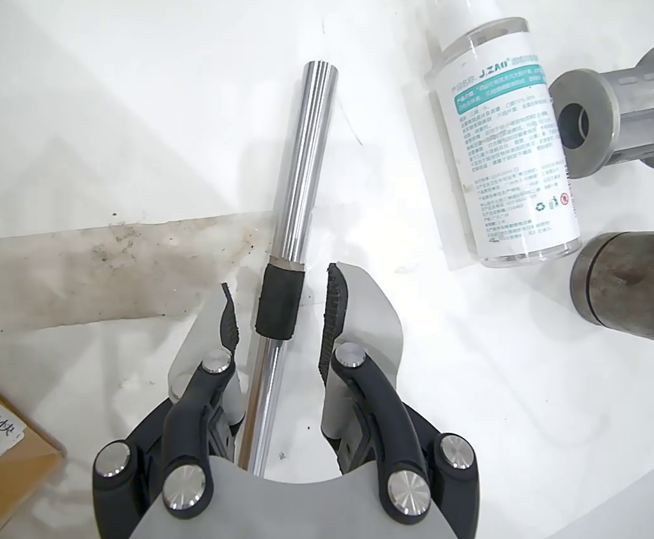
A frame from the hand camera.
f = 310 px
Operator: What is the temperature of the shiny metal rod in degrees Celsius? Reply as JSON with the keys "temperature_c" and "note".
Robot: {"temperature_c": null, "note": "The temperature can't be told from a photo."}
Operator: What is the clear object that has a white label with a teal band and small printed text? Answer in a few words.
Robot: A plastic bottle.
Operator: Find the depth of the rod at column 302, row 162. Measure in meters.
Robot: 0.145 metres
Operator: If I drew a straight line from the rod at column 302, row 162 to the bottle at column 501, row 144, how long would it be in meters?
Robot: 0.084 metres
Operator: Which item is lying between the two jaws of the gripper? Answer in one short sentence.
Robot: A shiny metal rod is lying between the gripper's jaws.
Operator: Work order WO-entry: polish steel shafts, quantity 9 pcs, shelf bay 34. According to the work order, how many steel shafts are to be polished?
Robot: 9 pcs
